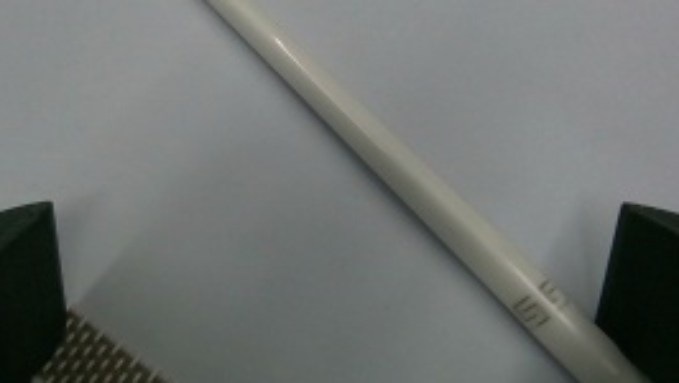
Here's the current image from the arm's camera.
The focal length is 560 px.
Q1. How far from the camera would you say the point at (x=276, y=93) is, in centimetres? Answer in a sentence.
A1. The depth of the point at (x=276, y=93) is 11.8 centimeters.

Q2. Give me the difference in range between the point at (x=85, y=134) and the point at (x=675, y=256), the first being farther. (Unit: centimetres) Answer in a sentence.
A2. The point at (x=85, y=134) sits deeper in the scene than the point at (x=675, y=256), by 3.2 centimeters.

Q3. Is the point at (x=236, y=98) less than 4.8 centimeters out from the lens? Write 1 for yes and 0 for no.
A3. 0

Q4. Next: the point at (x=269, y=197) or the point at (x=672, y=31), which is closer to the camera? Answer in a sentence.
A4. Of the point at (x=269, y=197) and the point at (x=672, y=31), the camera is closer to the point at (x=269, y=197).

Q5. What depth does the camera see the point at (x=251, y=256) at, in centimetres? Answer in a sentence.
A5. The point at (x=251, y=256) has a depth from the camera of 10.3 centimeters.

